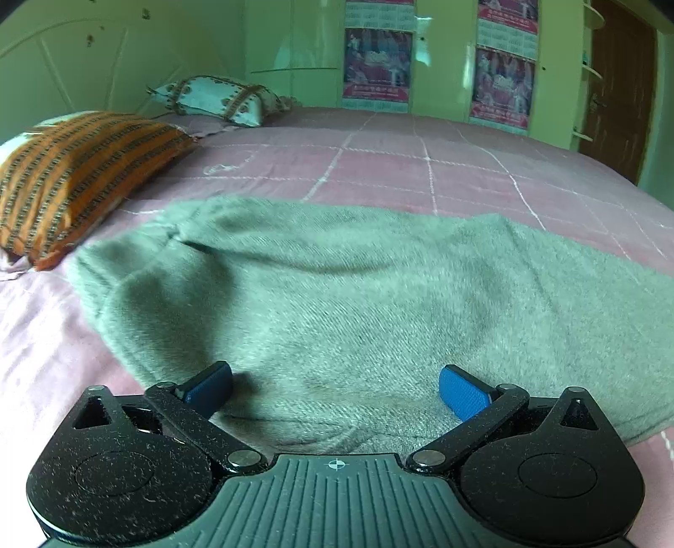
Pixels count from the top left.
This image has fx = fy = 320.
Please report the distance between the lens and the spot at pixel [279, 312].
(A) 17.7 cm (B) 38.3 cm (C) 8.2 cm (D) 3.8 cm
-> A
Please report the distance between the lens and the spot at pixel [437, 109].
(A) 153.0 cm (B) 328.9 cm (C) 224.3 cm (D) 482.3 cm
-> A
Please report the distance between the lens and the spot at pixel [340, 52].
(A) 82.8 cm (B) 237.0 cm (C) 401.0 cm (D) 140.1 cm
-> D
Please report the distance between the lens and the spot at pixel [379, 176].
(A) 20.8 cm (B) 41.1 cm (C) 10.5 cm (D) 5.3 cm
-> B
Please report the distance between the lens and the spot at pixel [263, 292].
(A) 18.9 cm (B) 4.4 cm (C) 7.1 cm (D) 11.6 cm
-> A
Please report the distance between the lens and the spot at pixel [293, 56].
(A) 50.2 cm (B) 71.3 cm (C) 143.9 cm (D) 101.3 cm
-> C
